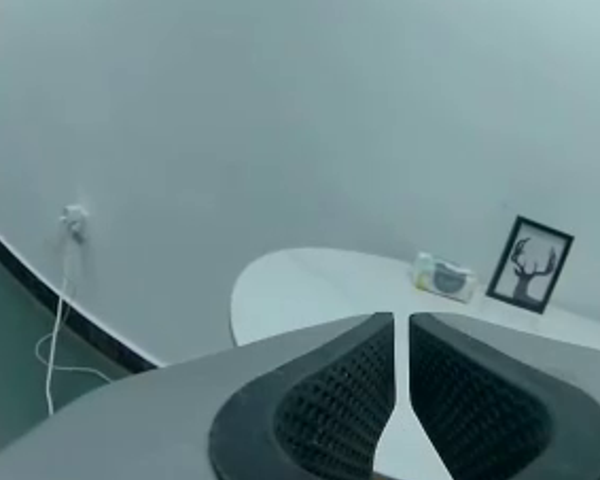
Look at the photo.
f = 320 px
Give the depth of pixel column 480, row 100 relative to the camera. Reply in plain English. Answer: Roughly 67.2 cm from the viewpoint.
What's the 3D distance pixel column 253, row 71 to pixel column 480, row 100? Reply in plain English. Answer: Around 63.1 cm.
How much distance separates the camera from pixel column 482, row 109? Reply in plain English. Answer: 67.5 cm.
